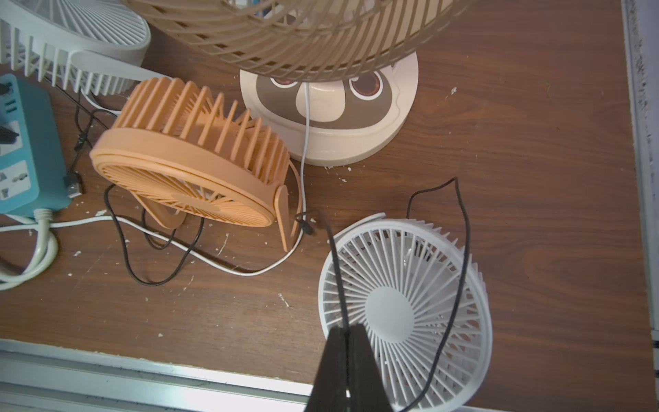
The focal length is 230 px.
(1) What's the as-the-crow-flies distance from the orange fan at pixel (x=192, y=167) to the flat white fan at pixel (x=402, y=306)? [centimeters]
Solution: 16.9
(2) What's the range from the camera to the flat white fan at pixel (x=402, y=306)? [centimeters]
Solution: 17.1
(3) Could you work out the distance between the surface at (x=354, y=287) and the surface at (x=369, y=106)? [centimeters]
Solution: 18.1
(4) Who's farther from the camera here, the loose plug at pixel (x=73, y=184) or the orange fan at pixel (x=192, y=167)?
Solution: loose plug
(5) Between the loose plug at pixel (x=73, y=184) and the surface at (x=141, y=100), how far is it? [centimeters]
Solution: 22.2
